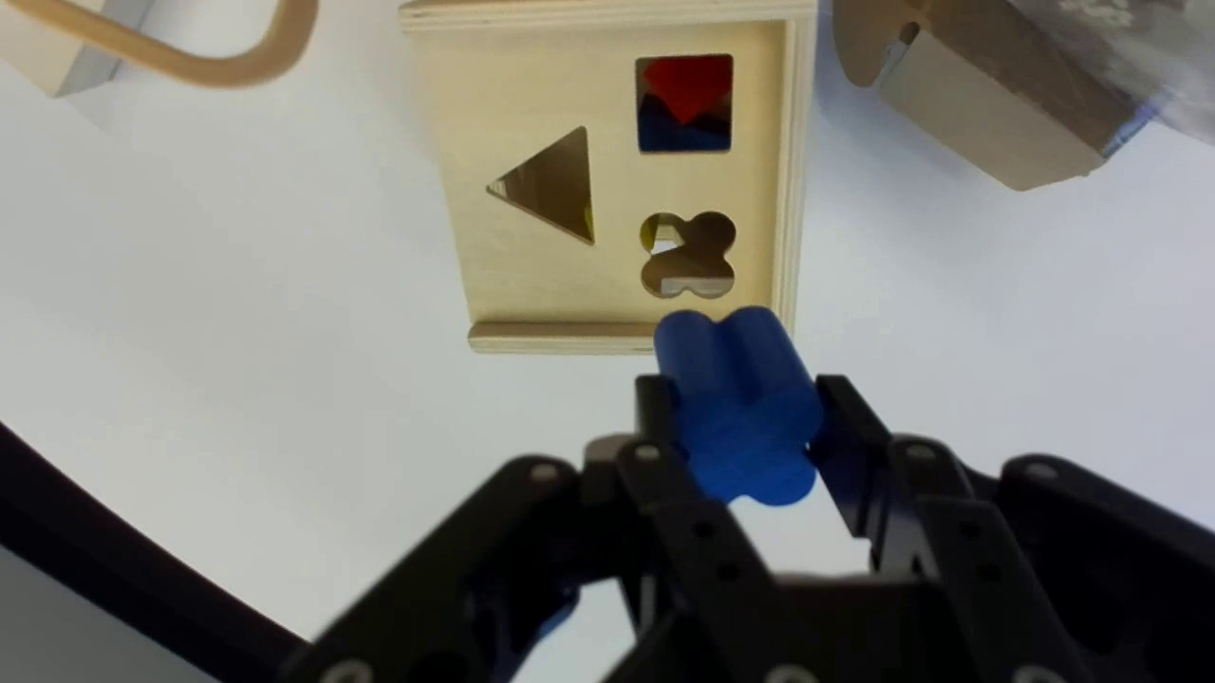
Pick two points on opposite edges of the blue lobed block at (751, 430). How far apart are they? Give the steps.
Physical size: about 4.8 cm
Edges: (723, 320), (771, 506)
Size in the image = sqrt((771 - 723)^2 + (506 - 320)^2) = 192 px
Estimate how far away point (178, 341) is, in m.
0.49
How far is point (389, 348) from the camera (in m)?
0.48
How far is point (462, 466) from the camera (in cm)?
52.9
